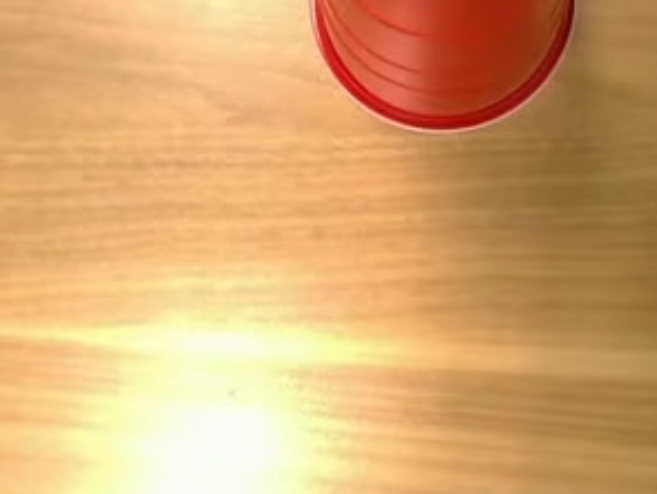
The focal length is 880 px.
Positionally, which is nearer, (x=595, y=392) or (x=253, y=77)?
(x=595, y=392)

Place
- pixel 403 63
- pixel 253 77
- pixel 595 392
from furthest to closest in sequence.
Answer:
pixel 253 77 > pixel 595 392 > pixel 403 63

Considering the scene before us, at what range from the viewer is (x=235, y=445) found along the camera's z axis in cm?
32.7

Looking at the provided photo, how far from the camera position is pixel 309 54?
0.333m

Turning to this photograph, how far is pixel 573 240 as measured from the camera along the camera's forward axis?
0.319 m

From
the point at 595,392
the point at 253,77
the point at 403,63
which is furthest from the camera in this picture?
the point at 253,77

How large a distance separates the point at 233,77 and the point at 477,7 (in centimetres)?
12.2

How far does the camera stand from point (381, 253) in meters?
0.326

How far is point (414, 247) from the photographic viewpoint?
325 mm

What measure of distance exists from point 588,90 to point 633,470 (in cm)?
14.1

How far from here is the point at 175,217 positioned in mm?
335

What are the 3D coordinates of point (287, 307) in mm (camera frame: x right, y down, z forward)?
(-15, 23, 328)

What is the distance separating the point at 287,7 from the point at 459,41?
0.322 ft

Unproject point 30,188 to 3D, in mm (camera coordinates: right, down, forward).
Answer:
(-113, -21, 341)

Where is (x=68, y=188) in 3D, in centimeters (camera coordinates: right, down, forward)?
(-9.8, -2.1, 34.0)

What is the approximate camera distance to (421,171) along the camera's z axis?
1.070 ft

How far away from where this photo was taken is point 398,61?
28.0cm

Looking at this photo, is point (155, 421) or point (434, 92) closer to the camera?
point (434, 92)

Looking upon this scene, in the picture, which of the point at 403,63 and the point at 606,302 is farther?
the point at 606,302

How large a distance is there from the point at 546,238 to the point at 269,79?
0.388 ft

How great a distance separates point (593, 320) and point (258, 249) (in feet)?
0.416

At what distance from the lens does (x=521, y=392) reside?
317mm

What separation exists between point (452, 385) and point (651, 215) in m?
0.096
